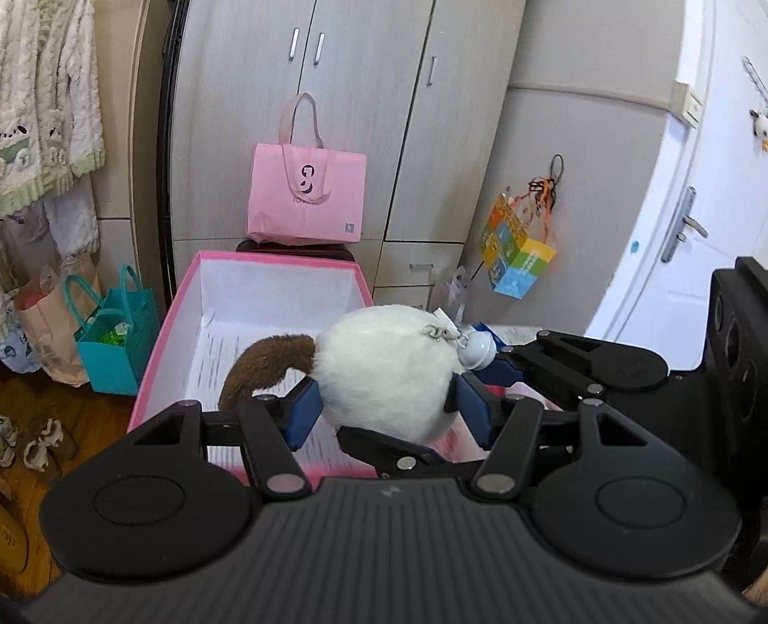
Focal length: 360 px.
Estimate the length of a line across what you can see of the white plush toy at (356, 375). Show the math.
Actual size ≈ 5.1 cm
Endpoints: (348, 426), (369, 307)
Size in the image = √((369 − 348)² + (426 − 307)²) = 121 px
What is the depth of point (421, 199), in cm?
119.3
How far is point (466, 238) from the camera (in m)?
1.36
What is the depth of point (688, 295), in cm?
86.4
